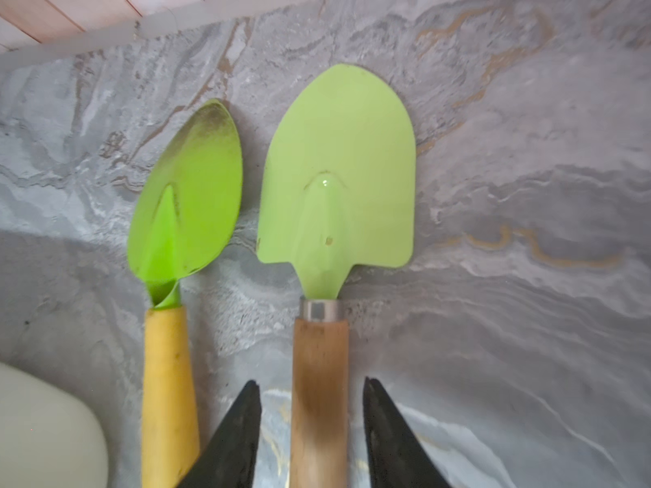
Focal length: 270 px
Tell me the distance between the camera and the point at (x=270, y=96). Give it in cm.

approximately 14.2 cm

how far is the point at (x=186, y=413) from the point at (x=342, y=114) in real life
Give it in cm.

approximately 14.0 cm

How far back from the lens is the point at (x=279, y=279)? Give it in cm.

approximately 13.1 cm

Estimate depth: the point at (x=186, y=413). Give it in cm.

approximately 11.6 cm

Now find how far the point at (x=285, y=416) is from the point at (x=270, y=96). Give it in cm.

approximately 14.7 cm

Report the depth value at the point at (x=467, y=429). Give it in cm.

approximately 10.5 cm

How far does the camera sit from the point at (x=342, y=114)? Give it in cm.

approximately 12.3 cm

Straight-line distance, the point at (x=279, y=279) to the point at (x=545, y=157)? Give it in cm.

approximately 11.8 cm

